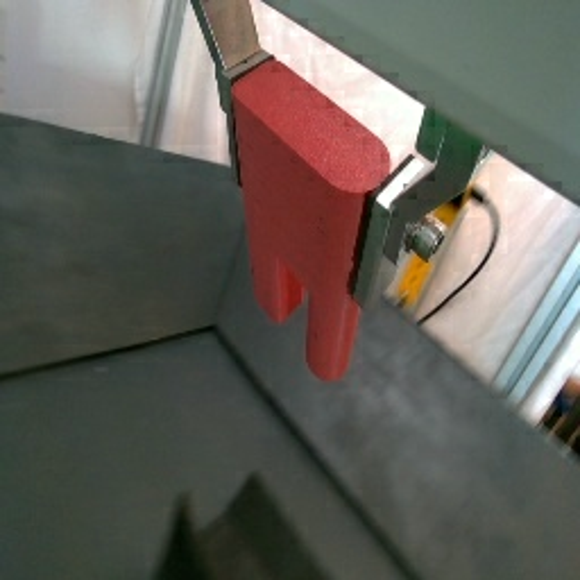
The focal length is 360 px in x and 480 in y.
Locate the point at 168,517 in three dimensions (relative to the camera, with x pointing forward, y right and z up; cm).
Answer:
(32.9, -10.7, -15.8)

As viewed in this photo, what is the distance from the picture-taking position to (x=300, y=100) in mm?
120

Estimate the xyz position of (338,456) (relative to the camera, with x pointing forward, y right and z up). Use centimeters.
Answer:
(45.3, 7.1, -15.8)

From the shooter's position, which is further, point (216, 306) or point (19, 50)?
point (19, 50)

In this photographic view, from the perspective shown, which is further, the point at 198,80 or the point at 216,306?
the point at 198,80

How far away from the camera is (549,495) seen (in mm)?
402

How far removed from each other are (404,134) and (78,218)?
50.5 centimetres

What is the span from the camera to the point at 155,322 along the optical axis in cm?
48.1

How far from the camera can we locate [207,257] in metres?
0.56

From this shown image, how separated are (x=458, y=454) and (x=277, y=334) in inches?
10.53

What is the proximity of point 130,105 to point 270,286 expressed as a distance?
0.98 meters

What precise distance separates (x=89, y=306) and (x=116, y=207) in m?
0.10

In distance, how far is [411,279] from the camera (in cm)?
57.0

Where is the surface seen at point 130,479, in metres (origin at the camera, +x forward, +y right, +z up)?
(0.338, -0.147, -0.135)

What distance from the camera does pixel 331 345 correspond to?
0.16 meters

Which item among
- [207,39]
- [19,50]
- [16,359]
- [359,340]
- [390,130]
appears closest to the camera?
[207,39]

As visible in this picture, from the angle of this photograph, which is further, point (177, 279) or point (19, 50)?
point (19, 50)

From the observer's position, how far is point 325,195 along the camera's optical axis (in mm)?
107

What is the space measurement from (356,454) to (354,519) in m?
0.06

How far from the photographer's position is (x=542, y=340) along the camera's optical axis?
1.545ft

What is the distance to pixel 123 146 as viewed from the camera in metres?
0.47

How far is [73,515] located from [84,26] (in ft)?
2.92

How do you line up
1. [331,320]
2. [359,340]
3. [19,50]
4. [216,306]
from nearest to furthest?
[331,320]
[359,340]
[216,306]
[19,50]
